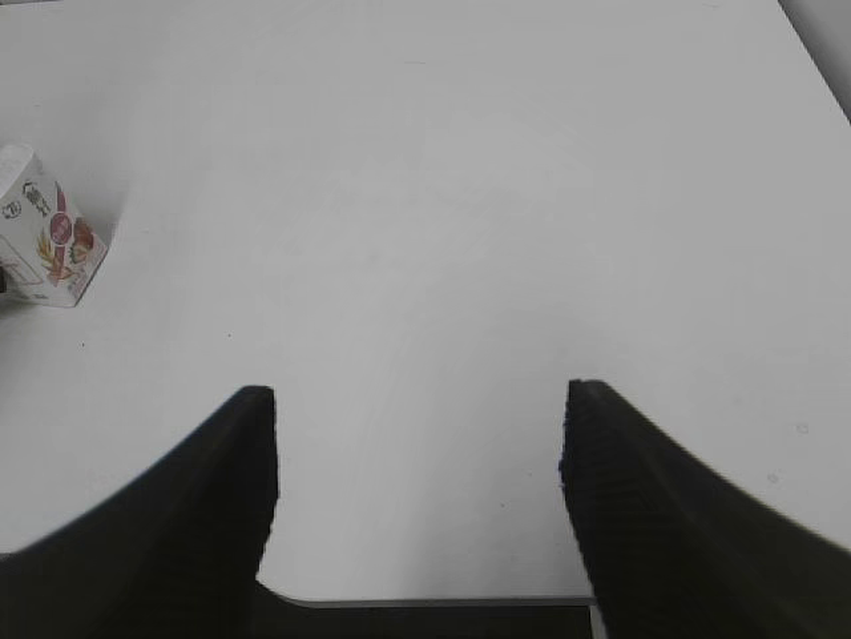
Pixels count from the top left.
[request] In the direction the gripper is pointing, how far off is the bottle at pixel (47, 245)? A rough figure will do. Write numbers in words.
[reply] twenty-seven centimetres
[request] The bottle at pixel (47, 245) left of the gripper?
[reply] yes
